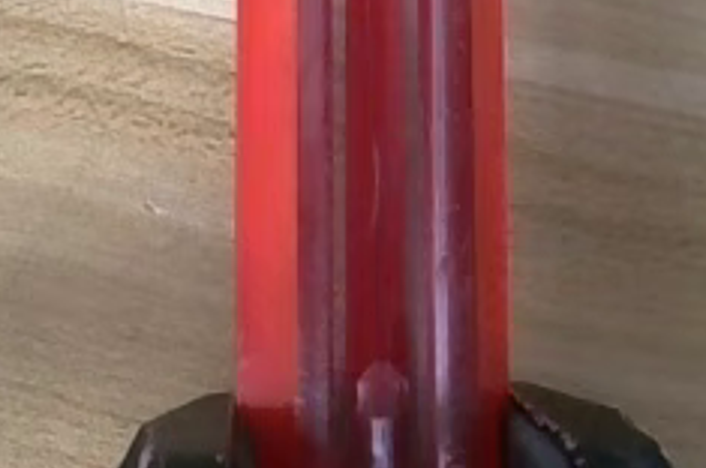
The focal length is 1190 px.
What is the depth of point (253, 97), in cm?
9.8
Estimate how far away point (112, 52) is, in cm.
12.4
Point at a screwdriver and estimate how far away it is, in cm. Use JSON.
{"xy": [371, 175], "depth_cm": 9.2}
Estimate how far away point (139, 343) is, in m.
0.119
